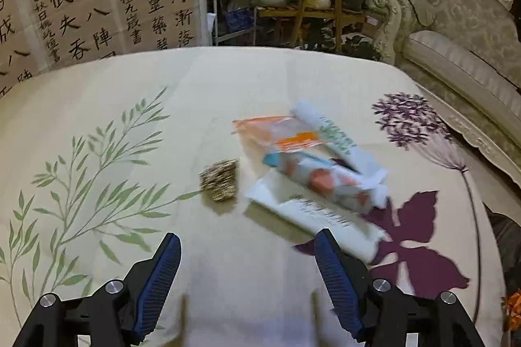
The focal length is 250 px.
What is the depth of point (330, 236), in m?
0.106
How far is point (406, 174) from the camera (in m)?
0.177
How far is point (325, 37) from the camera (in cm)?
110.6
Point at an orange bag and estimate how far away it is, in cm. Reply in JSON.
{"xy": [270, 131], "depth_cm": 20.3}
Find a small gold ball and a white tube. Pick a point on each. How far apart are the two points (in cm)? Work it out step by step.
Small gold ball: pixel (220, 180), depth ≈ 16.1 cm
White tube: pixel (333, 137), depth ≈ 18.7 cm
Offset in the image plane ≈ 9.2 cm
Depth offset = 18.7 - 16.1 = 2.6 cm
Total distance = sqrt(offset in the image plane^2 + depth offset^2) = sqrt(9.2^2 + 2.6^2) = 9.6 cm
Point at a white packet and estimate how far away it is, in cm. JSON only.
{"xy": [309, 218], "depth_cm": 14.7}
